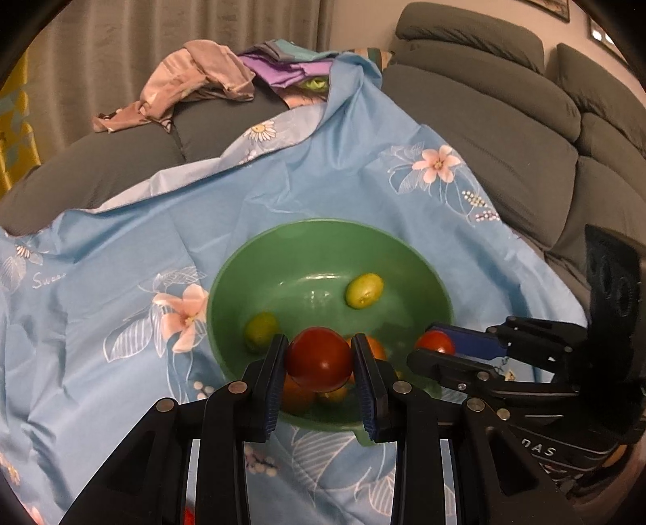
Between the spot at [315, 199] and the spot at [404, 136], the greater distance from the camera belongs to the spot at [404, 136].
Between the spot at [273, 380] and the spot at [186, 187], the greater distance from the camera belongs to the spot at [186, 187].
Between the spot at [179, 288] and the spot at [230, 108], the greater distance from the camera belongs to the spot at [230, 108].
Measured point to point, the spot at [230, 108] and the spot at [273, 380] are fifty-six centimetres apart.
Along the camera's viewing axis, the spot at [454, 155] is forty-five centimetres out.
As the crow flies, the spot at [454, 155] to the spot at [315, 199] is thirty-three centimetres.
